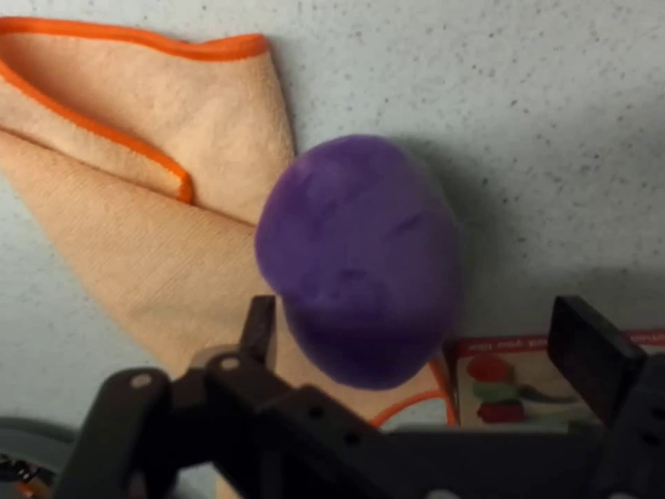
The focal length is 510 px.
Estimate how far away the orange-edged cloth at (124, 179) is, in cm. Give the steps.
True size: about 12.3 cm
Edge pixels: (114, 318), (135, 29)
Apparent size = sqrt((135 - 114)^2 + (318 - 29)^2) = 290 px
Depth = focal length * true size / apparent size = 510 * 12.3 / 290 = 21.6 cm
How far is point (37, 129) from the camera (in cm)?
19.3
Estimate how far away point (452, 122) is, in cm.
18.4
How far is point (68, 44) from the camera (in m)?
0.19
